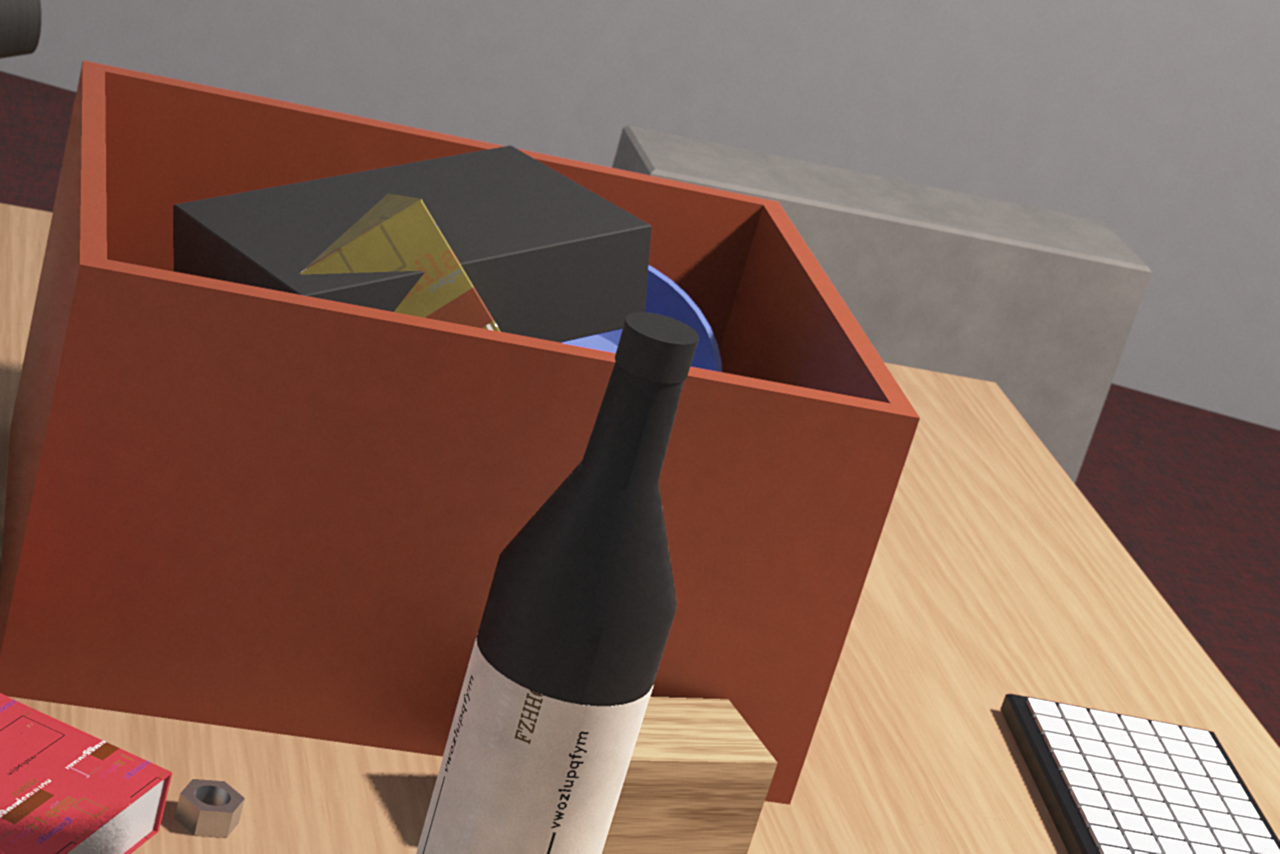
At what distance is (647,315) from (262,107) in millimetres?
463

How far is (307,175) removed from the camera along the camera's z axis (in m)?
1.480

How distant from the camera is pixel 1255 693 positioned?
3626 mm

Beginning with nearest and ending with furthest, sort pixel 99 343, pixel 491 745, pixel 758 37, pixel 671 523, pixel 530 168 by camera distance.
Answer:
pixel 491 745 → pixel 99 343 → pixel 671 523 → pixel 530 168 → pixel 758 37

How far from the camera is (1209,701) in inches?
63.77

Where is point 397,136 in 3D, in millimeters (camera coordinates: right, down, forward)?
(-134, -160, 1480)

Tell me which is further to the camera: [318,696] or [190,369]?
[318,696]

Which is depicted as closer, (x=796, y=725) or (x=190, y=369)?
(x=190, y=369)

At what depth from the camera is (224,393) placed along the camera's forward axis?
1213mm

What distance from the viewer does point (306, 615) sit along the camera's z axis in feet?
4.162

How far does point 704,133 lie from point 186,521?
11.114 ft

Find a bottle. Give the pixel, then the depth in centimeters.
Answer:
(571, 632), 106.7 centimeters

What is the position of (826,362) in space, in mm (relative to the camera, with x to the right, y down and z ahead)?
(96, -33, 1389)

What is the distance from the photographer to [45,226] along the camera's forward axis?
1819 mm

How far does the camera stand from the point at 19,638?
1246mm

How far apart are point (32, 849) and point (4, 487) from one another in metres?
0.395

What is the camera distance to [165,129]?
1454 mm

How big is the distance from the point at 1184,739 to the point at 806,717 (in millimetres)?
288
